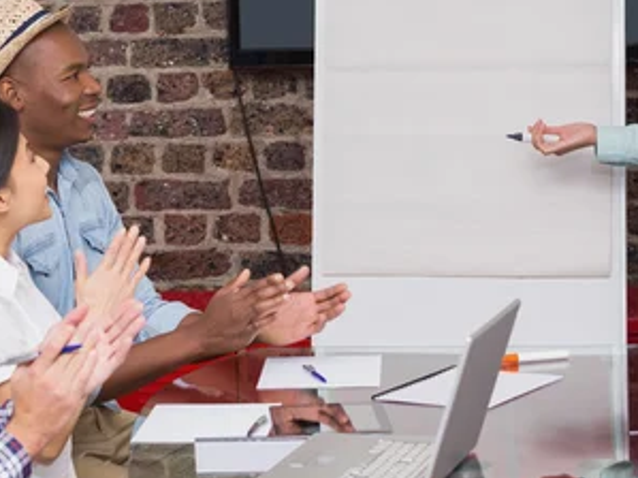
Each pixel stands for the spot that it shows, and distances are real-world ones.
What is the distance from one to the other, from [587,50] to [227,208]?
1054mm

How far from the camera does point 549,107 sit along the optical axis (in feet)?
12.0

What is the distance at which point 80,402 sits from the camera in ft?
7.04

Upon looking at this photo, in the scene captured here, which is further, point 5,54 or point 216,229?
point 216,229

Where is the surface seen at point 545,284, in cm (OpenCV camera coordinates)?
(52, 11, 368)

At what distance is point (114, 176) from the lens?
4.17m

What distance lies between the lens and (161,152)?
4.16 metres

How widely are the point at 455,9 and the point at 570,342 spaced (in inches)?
31.9

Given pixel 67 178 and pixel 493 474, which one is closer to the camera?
pixel 493 474

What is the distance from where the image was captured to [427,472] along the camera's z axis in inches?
80.4

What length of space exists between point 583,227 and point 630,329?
33 centimetres

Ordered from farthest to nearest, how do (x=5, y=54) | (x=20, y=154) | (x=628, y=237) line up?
(x=628, y=237) > (x=5, y=54) > (x=20, y=154)

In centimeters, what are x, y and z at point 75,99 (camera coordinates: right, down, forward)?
(-49, -28, 322)

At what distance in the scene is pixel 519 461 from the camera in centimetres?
223

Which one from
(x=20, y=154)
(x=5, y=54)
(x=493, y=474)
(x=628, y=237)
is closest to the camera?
(x=493, y=474)

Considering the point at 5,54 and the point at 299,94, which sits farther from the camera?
the point at 299,94

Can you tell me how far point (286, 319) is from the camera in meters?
3.01

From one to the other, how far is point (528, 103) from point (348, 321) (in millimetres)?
653

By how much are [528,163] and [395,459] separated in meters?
1.62

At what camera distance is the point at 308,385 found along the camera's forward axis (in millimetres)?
2744

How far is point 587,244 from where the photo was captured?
3668 millimetres

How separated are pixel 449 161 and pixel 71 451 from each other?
4.38ft

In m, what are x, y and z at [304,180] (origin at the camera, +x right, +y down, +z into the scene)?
(-0.04, -0.15, 4.14)
